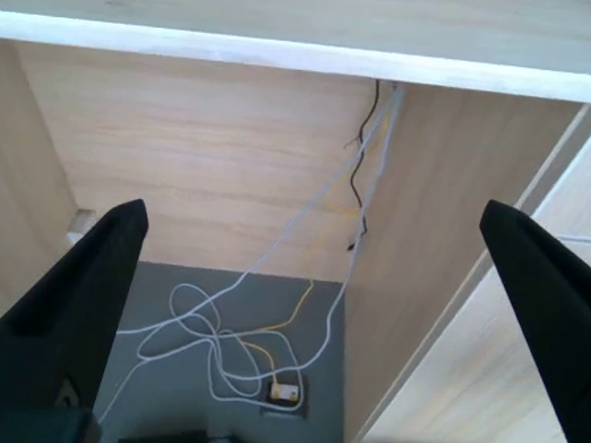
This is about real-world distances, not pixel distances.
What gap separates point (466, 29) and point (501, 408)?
0.626 meters

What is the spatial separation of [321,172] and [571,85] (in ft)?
2.375

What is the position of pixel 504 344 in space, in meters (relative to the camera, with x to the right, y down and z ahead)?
(0.256, 0.152, 0.538)

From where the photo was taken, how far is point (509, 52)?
0.281 meters

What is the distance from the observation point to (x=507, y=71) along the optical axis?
271 millimetres

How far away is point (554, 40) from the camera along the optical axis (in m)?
0.298

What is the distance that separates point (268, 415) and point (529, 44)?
3.231 ft

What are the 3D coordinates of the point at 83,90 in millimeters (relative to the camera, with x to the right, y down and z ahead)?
(-420, -259, 859)

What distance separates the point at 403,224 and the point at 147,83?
55.1 cm

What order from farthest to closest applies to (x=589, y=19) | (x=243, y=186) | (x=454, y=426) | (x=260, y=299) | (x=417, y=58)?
(x=260, y=299) > (x=243, y=186) > (x=454, y=426) > (x=589, y=19) > (x=417, y=58)

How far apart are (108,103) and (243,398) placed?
74.2cm

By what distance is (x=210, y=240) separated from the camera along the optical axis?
1.181 meters

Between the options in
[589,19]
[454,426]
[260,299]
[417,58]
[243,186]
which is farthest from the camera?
[260,299]

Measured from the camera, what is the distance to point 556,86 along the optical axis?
27.7cm

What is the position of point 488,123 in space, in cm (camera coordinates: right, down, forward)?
(20.2, -10.3, 46.5)

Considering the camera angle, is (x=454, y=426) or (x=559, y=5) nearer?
(x=559, y=5)

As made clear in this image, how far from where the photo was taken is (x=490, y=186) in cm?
45.0

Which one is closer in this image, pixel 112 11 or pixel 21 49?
pixel 112 11

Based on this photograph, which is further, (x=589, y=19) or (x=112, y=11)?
(x=589, y=19)

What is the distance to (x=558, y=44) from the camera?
0.968 ft

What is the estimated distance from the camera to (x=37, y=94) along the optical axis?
0.866 m

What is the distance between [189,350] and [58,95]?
67.2 centimetres

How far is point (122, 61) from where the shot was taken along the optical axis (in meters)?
0.818
